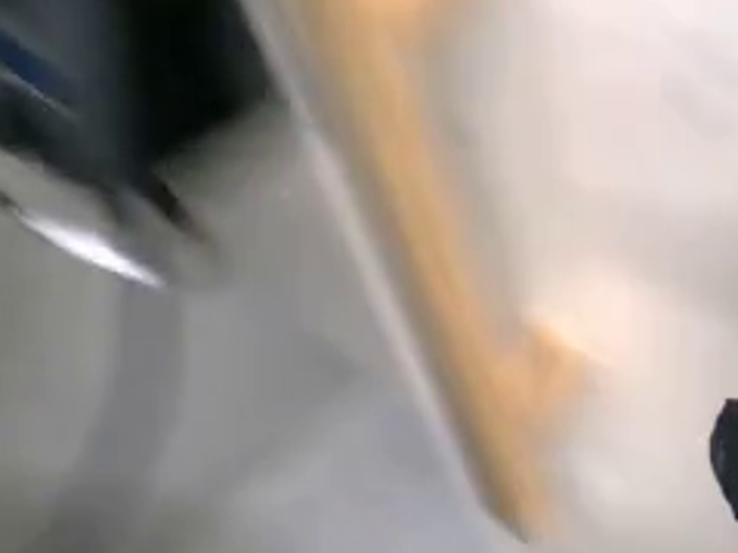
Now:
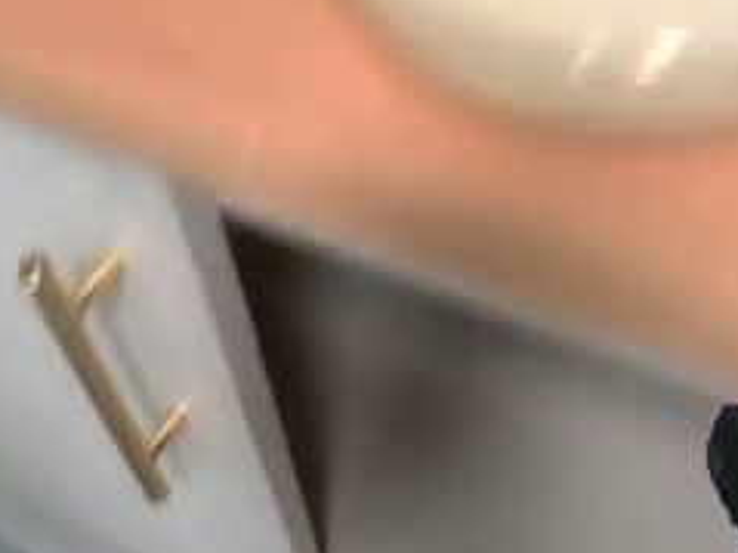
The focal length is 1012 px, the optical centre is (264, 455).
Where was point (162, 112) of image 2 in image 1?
out of view
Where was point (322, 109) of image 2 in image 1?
out of view
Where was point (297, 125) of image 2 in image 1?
out of view
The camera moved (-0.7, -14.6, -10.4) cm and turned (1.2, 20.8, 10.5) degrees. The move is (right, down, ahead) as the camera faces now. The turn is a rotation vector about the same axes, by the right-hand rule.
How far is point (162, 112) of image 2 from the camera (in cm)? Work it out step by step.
Same point in image 1: out of view, so can't triangulate
Depth by eye ≈ 22.2 cm
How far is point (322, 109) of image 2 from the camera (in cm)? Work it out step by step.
Same point in image 1: out of view, so can't triangulate
Depth by eye ≈ 21.5 cm
